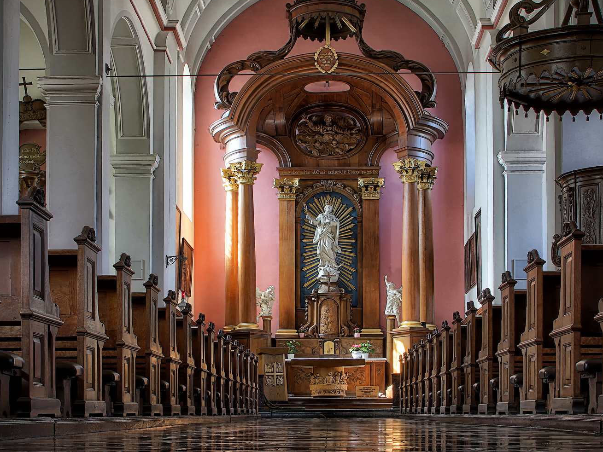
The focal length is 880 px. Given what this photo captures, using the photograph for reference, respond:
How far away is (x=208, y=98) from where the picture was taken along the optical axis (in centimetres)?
1790

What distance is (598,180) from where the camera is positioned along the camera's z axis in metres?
8.98

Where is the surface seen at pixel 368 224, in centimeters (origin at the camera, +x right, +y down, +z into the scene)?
(129, -2, 1691)

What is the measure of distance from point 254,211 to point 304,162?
54.7 inches

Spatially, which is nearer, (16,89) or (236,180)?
(16,89)

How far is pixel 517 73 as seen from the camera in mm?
7631

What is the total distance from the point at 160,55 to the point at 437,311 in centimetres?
731

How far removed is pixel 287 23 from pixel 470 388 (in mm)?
11723

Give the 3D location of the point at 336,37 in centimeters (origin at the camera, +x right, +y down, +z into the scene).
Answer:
(56, -307, 1430)

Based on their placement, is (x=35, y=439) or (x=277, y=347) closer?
(x=35, y=439)

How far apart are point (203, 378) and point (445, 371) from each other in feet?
8.24

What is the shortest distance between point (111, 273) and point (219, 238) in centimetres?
476

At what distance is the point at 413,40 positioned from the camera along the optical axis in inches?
701

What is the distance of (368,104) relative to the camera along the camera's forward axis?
1705 centimetres

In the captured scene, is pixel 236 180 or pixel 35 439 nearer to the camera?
pixel 35 439

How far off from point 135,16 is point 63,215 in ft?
13.6

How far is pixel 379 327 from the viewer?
54.0 ft

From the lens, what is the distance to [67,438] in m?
3.47

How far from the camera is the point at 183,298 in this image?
49.8 ft

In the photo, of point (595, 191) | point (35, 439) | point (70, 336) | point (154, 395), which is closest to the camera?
point (35, 439)

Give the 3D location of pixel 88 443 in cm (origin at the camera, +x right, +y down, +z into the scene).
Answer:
(-74, 76, 307)

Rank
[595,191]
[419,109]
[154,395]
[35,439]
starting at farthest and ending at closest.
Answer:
1. [419,109]
2. [595,191]
3. [154,395]
4. [35,439]

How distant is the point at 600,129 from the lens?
404 inches
